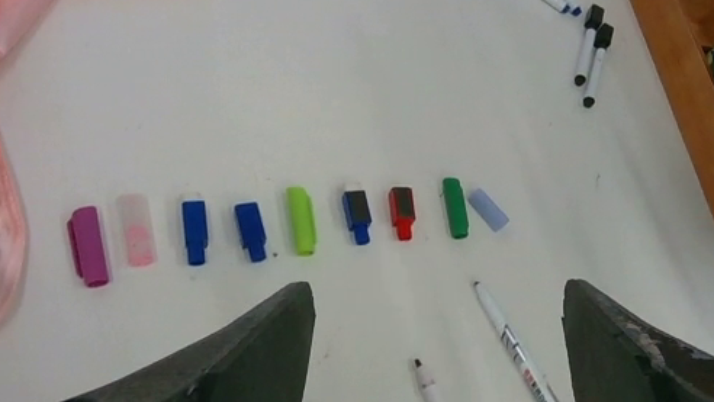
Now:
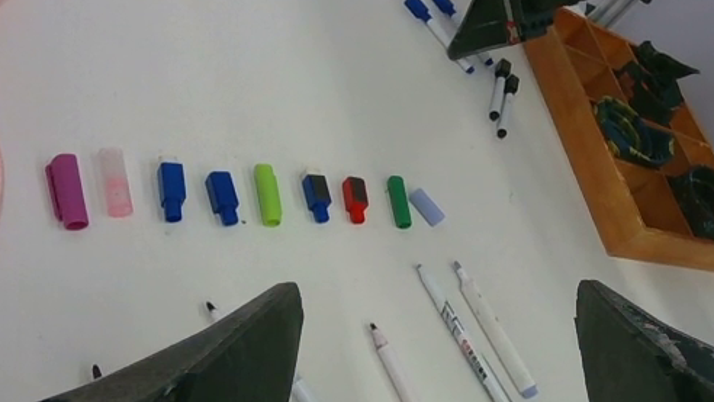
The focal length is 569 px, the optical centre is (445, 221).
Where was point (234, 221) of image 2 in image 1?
[262, 257]
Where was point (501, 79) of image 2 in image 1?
[591, 31]
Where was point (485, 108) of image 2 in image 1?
[569, 71]
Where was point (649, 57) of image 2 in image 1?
out of view
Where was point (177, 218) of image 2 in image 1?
[200, 261]
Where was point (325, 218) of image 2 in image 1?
[366, 239]
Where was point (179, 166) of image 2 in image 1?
[201, 203]
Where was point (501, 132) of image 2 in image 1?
[587, 101]
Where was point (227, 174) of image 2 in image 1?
[254, 205]
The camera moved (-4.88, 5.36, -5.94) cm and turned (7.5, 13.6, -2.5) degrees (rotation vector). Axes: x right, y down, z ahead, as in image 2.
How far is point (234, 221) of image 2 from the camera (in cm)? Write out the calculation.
In image 1: (262, 257)
Lens distortion: small
Corrected for the turn = (262, 257) rotated by (-7.5, -13.6, 2.5) degrees = (89, 330)
Disparity in x = 89 - 234 = -145 px
Pixels from centre = 89 - 445 = -356 px
Depth = (focal length * move right - pixels from centre * move ahead) / disparity = (569 * (-4.88) - (-356) * (-5.94)) / (-145) = (-2776.72 - 2114.64) / (-145) = -4891.36 / (-145) = 33.7 cm
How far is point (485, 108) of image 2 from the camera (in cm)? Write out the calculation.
In image 1: (569, 71)
Lens distortion: small
Corrected for the turn = (569, 71) rotated by (-7.5, -13.6, 2.5) degrees = (435, 154)
Disparity in x = 435 - 485 = -50 px
Pixels from centre = 435 - 445 = -10 px
Depth = (focal length * move right - pixels from centre * move ahead) / disparity = (569 * (-4.88) - (-10) * (-5.94)) / (-50) = (-2776.72 - 59.4) / (-50) = -2836.12 / (-50) = 56.7 cm
